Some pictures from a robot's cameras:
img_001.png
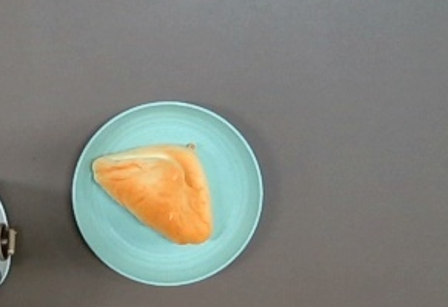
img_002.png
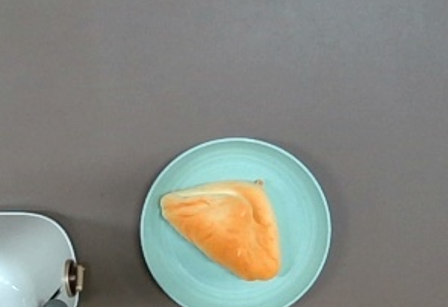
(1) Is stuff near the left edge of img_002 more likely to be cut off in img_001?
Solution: yes
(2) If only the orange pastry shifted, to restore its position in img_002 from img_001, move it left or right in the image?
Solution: right
